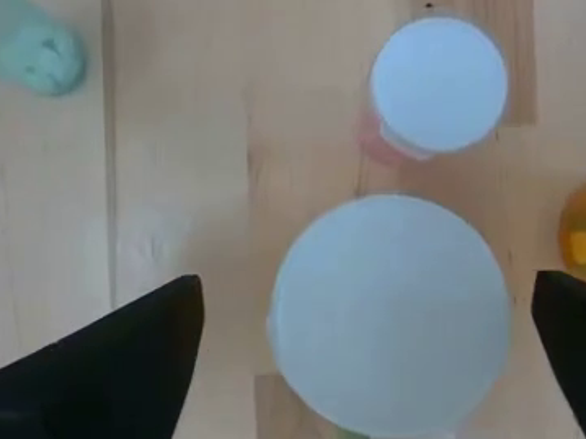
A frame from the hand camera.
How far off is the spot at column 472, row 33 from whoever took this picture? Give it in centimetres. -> ~9.7cm
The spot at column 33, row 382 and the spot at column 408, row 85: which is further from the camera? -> The spot at column 408, row 85
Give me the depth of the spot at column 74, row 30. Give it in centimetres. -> ~16.4cm
